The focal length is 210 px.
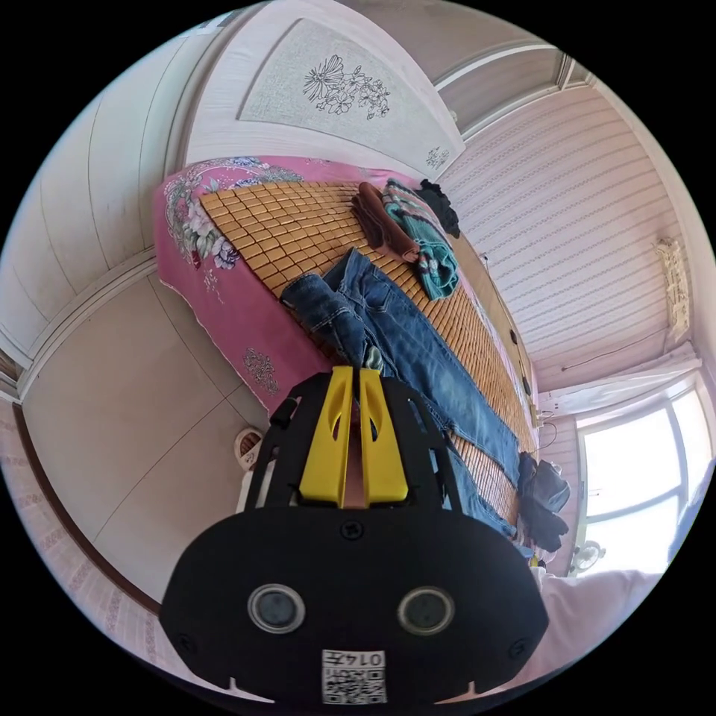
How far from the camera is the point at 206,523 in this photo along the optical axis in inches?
18.12

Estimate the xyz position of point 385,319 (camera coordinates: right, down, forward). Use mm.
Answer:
(51, -94, 424)

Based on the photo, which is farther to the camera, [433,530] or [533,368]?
[533,368]

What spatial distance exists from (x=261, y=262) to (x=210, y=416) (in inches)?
22.43

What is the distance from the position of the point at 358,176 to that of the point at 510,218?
5.112 feet

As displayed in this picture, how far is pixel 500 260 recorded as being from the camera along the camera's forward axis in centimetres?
157.9

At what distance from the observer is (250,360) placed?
16.64 inches

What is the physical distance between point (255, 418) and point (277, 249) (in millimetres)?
590

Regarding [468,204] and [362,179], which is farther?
[468,204]

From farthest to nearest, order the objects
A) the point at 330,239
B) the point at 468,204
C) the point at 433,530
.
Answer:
the point at 468,204 → the point at 330,239 → the point at 433,530

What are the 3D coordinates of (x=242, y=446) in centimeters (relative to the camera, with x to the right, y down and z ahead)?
(-39.3, 26.9, 60.6)

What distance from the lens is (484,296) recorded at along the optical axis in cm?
122.1

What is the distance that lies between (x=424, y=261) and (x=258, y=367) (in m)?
0.55

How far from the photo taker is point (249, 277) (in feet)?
0.99

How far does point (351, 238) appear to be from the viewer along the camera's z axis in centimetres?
48.5

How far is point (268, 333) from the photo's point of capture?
337 millimetres

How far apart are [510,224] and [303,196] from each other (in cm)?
191.7

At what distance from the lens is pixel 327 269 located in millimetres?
400

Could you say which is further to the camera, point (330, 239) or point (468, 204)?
point (468, 204)

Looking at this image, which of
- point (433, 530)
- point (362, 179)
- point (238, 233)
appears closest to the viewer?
point (433, 530)

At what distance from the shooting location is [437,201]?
1.13 metres

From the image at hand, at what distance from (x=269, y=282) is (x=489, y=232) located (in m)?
2.06

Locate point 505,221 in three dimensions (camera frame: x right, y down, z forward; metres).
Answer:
(1.282, -1.281, 1.333)
